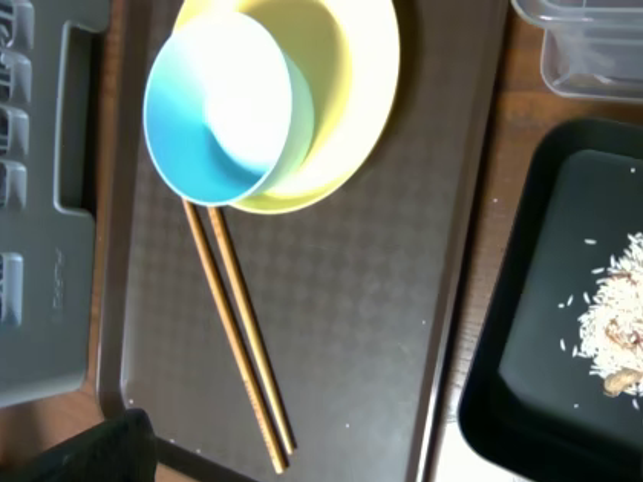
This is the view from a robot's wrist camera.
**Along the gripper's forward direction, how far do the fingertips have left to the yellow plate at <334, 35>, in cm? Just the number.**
28.6

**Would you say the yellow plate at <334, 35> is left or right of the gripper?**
left

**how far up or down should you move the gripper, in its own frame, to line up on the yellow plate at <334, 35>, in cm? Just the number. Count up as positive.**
7.8

